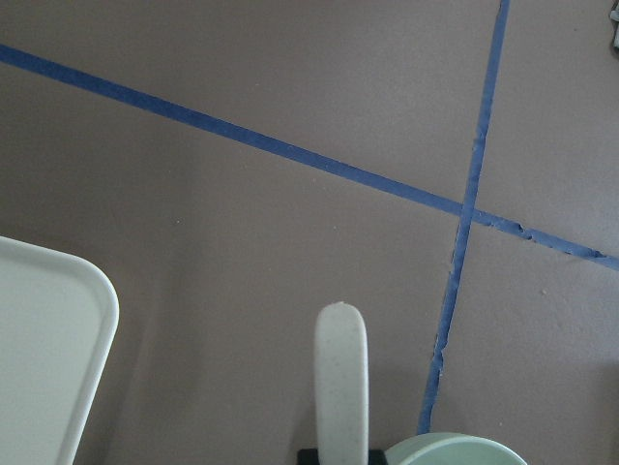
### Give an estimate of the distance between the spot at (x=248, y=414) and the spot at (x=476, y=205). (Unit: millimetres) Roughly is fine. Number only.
220

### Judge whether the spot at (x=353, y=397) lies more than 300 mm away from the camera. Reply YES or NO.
NO.

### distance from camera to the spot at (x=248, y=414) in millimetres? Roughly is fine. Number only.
281

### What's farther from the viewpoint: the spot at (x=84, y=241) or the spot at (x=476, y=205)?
spot at (x=476, y=205)

